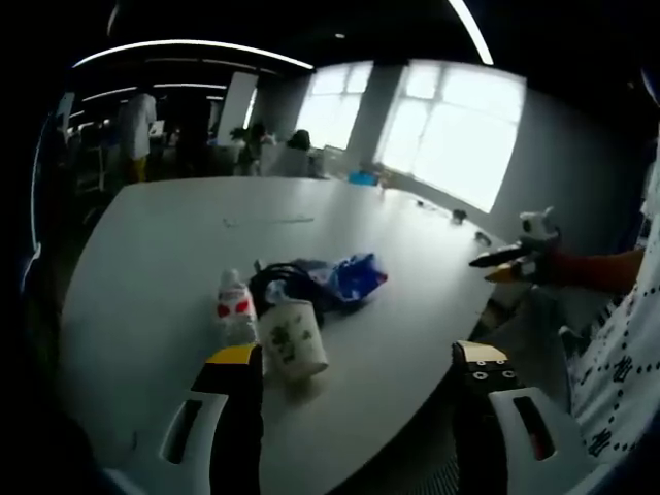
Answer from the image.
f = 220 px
Please report the distance between the lens and the tipped paper cup @ (292, 338). Round it. Answer in a sentence. Answer: The tipped paper cup @ (292, 338) sits 9 in from the camera.
Identify the one closer to the camera: the small bottle @ (235, 307) or the spot at (357, 296). Answer in a sentence. Answer: Comparing the small bottle @ (235, 307) and the spot at (357, 296), the smaller distance from the camera belongs to the small bottle @ (235, 307).
Give me the range from the camera to the blue packet @ (356, 276). Round it. Answer in a sentence. Answer: The camera's distance to the blue packet @ (356, 276) comes out to 17 in.
Determine whether the spot at (490, 380) is positioned farther from the camera than the spot at (173, 281). Answer yes or no. Answer: No
Quick one: depth of the spot at (376, 146)? Round it. Answer in a sentence. Answer: Relative to the camera, the spot at (376, 146) sits at a depth of 111 in.
